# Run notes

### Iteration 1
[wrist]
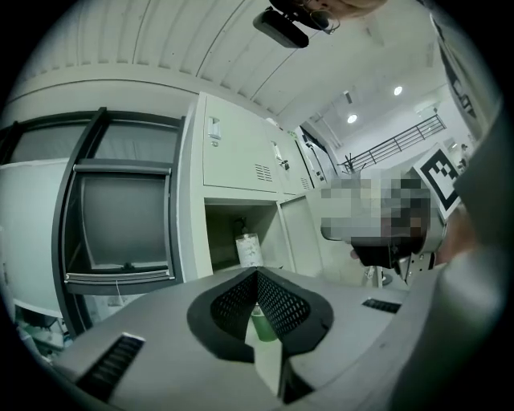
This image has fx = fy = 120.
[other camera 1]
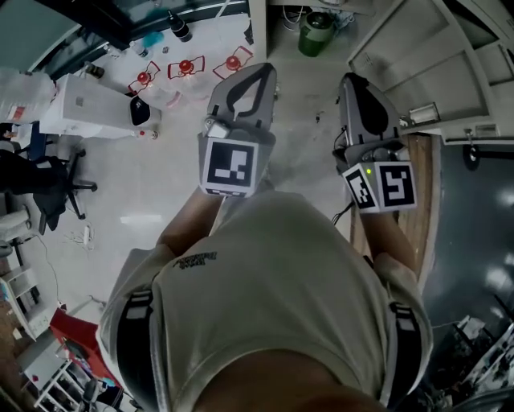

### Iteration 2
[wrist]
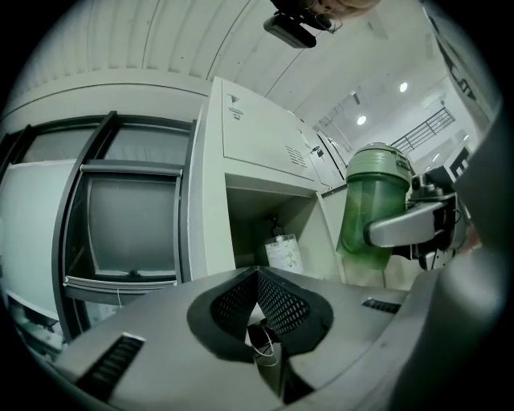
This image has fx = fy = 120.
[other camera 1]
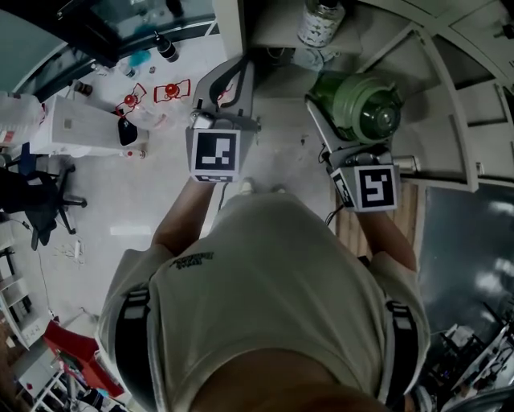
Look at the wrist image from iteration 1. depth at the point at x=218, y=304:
2 inches
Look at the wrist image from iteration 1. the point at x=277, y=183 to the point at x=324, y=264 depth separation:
5 inches
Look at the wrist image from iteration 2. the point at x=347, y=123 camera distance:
143 inches
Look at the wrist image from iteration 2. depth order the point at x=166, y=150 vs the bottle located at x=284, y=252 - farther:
The point at x=166, y=150
